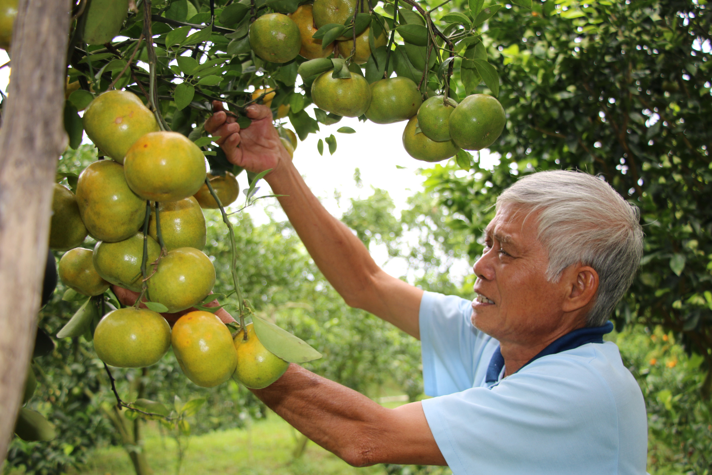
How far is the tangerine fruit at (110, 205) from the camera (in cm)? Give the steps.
Edges: (110, 160), (110, 242)
Physical span ~ 8.7 cm
Span in the image = 242 - 160 = 82 px
Focal length ~ 520 px
Depth = focal length * physical span / span in the image = 520 * 8.7 / 82 = 55.2 cm
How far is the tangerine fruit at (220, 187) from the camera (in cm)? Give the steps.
Edges: (193, 195), (238, 195)
Physical span ~ 8.2 cm
Span in the image = 238 - 193 = 45 px
Depth = focal length * physical span / span in the image = 520 * 8.2 / 45 = 94.8 cm
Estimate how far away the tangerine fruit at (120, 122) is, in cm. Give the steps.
Edges: (96, 97), (136, 141)
Physical span ~ 6.0 cm
Span in the image = sqrt((136 - 96)**2 + (141 - 97)**2) = 59 px
Depth = focal length * physical span / span in the image = 520 * 6.0 / 59 = 52.9 cm
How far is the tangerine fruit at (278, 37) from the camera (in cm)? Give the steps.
Edges: (249, 38), (301, 38)
Physical span ~ 7.0 cm
Span in the image = 301 - 249 = 52 px
Depth = focal length * physical span / span in the image = 520 * 7.0 / 52 = 70.0 cm
